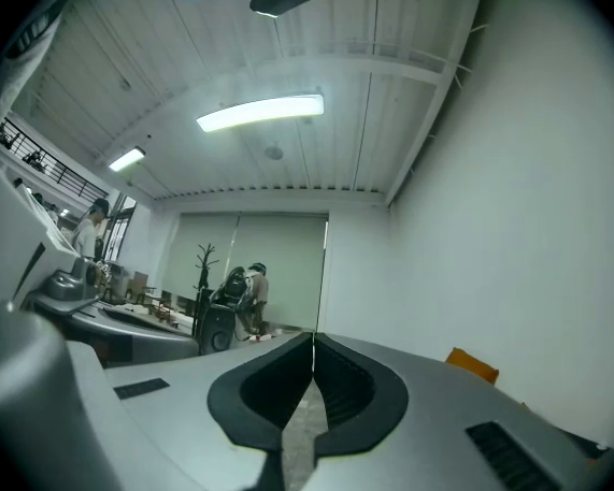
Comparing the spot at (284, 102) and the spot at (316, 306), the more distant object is the spot at (316, 306).
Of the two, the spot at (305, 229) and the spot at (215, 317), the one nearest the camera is the spot at (215, 317).
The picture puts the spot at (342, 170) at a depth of 2.12 meters.
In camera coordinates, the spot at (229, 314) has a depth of 1.17 meters.
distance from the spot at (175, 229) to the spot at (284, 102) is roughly 3.69 meters
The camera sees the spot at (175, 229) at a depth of 3.26 meters.
